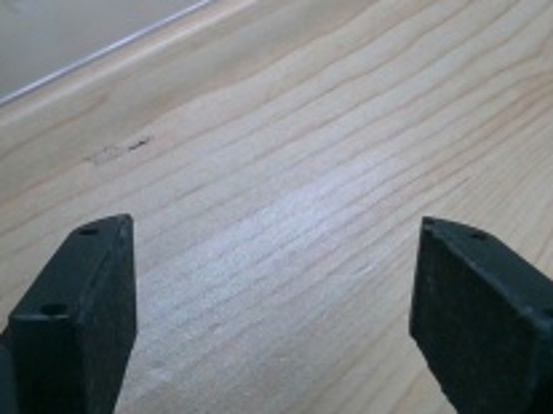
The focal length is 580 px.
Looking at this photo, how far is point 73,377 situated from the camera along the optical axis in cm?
7.4

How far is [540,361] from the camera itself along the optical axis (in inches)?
3.01

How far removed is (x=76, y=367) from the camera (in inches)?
2.90

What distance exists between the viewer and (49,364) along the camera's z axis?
2.87 inches
